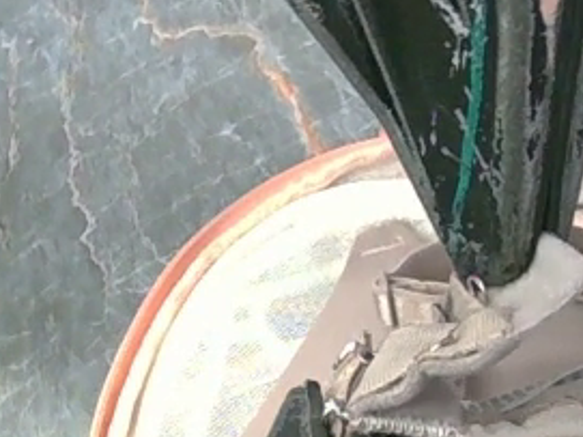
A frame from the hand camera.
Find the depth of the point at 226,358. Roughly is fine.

25 cm.

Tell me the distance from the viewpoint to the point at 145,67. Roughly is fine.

37 cm.

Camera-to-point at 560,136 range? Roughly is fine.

12 cm.

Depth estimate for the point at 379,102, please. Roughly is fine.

14 cm.

